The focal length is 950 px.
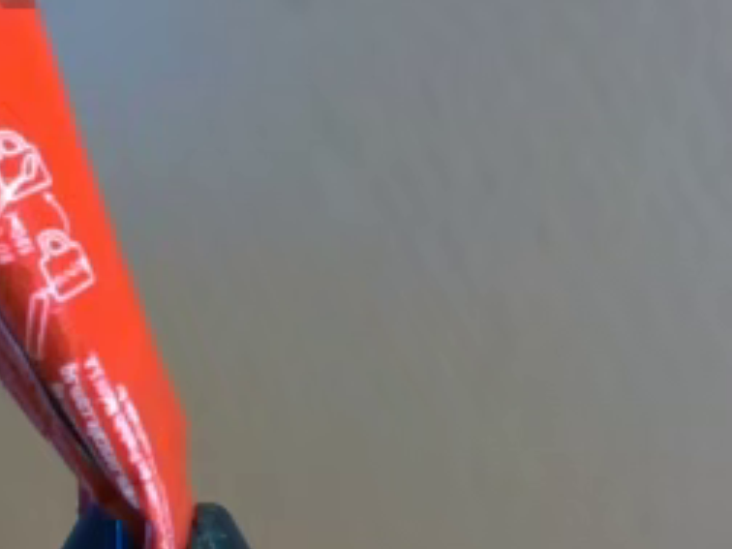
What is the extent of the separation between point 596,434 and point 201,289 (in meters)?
0.101

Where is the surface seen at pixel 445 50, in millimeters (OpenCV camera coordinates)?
(16, -48, 208)

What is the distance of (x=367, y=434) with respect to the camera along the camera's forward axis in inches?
9.68

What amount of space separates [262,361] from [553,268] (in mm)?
72

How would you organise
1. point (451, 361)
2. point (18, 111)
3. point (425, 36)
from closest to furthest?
point (18, 111) → point (425, 36) → point (451, 361)

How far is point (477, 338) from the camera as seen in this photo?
0.775ft

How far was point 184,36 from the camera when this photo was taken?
20.5 centimetres

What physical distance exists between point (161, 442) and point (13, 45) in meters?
0.038

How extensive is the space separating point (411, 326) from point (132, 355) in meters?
0.154

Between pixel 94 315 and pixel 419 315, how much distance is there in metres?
0.157

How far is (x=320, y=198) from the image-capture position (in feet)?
0.726

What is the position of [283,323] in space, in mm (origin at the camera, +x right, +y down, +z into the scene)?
(-21, 12, 233)

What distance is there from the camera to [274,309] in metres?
0.232

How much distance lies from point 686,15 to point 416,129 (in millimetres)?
58

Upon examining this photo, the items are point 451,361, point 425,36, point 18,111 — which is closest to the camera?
point 18,111

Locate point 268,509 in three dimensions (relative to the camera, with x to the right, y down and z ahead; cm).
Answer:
(-2.6, 6.2, 25.4)

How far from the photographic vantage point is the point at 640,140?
217mm

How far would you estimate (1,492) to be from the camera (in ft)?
0.823

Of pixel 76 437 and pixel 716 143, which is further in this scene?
pixel 716 143

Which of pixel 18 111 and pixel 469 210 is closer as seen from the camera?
pixel 18 111

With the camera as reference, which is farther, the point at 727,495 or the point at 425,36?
the point at 727,495

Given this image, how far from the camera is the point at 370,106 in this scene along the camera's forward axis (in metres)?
0.213

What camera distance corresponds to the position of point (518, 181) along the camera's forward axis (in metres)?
0.221
